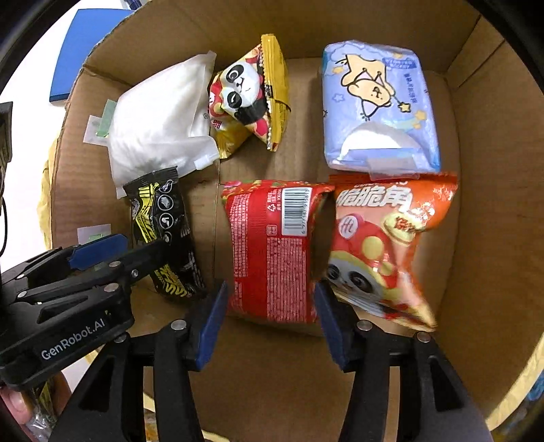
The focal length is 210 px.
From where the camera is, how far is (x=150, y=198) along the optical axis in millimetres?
136

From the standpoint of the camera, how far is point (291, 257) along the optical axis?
4.89 inches

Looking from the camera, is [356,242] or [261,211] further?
[261,211]

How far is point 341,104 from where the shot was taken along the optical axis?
101 millimetres

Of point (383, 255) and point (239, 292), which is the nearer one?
point (383, 255)

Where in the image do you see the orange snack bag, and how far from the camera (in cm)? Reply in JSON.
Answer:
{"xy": [384, 251], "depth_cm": 8.8}

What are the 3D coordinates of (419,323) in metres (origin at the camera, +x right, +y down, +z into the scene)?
(0.080, 0.050, 0.085)

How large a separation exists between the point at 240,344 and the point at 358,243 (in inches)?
4.87

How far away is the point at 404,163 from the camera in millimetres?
94

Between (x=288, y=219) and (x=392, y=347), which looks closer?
(x=392, y=347)

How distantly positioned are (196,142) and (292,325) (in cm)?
16.6

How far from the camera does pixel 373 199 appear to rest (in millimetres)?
97

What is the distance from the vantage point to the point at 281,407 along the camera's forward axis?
3.61 inches

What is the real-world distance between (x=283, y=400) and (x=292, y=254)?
93 millimetres

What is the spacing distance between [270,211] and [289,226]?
0.049 feet

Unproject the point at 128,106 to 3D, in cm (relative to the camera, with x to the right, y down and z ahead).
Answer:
(-12.0, -10.5, 12.2)

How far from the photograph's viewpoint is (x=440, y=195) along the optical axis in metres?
0.08

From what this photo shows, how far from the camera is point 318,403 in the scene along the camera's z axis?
93 millimetres
